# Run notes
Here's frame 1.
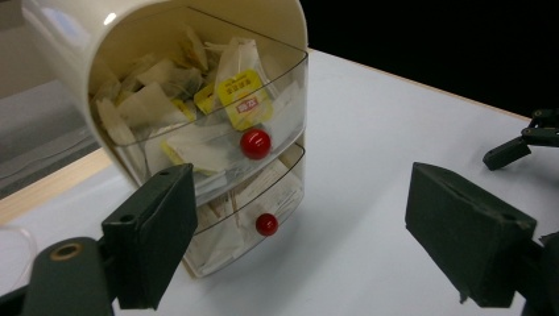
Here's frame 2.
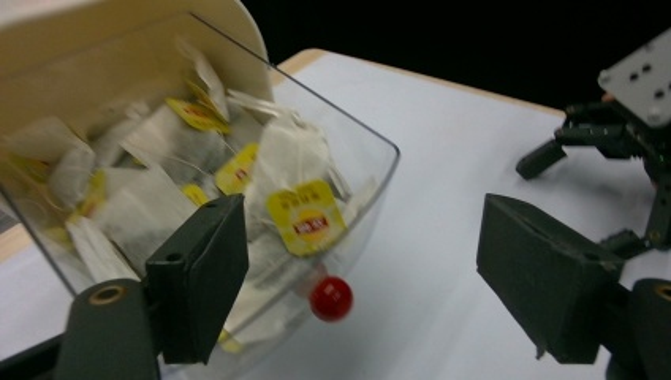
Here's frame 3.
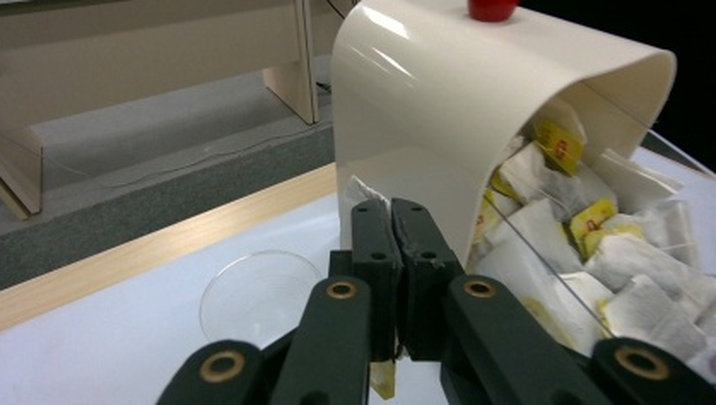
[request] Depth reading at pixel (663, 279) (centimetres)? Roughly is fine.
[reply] 19
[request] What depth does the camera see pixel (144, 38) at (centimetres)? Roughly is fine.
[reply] 128
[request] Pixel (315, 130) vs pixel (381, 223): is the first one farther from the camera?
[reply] Yes
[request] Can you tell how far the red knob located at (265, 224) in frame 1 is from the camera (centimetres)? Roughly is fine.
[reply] 21
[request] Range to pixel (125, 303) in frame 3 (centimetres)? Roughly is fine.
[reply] 32
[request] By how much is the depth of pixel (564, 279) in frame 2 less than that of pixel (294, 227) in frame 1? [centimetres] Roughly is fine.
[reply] 21
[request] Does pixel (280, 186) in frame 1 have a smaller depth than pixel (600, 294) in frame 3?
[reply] No
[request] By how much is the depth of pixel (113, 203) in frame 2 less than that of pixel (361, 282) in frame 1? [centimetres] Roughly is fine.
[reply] 9
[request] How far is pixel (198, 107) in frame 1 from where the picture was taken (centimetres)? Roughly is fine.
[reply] 21
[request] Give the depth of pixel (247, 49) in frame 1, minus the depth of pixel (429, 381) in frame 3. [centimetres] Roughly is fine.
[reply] -8
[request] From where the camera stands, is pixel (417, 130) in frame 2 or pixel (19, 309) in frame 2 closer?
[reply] pixel (19, 309) in frame 2
